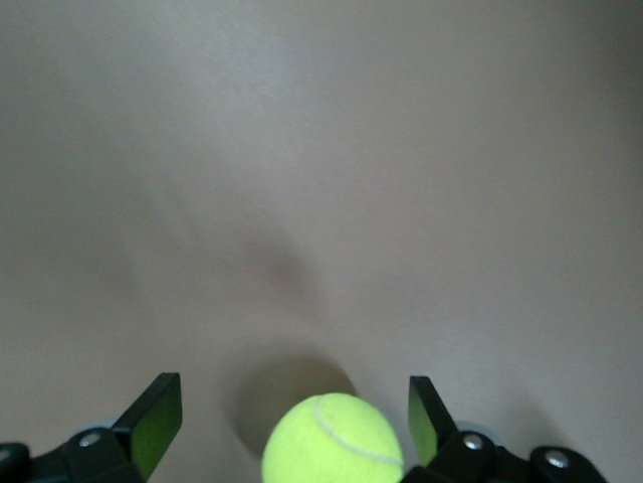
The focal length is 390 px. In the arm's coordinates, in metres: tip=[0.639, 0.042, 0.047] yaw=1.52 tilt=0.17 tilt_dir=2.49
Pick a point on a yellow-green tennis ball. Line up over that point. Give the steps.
Yellow-green tennis ball: pixel (334, 438)
Where the gripper would land: (295, 357)
Gap right in the picture ≈ 0.014 m
Gap up in the picture ≈ -0.017 m
Picture right, in the arm's axes = (cos(yaw), sin(yaw)) = (cos(1.52), sin(1.52)) = (0.051, 0.999)
Picture up, in the arm's axes = (-sin(yaw), cos(yaw)) = (-0.999, 0.051)
Move = gap right · picture right + gap up · picture up = 0.014 · (0.051, 0.999) + (-0.017) · (-0.999, 0.051) = (0.018, 0.013) m
Target = tip + move = (0.639, 0.042) + (0.018, 0.013) = (0.657, 0.055) m
Distance to move = √(0.018² + 0.013²) = 0.022 m
Lined up to begin with (within 0.02 m)? 0.022 ≥ 0.02, so no
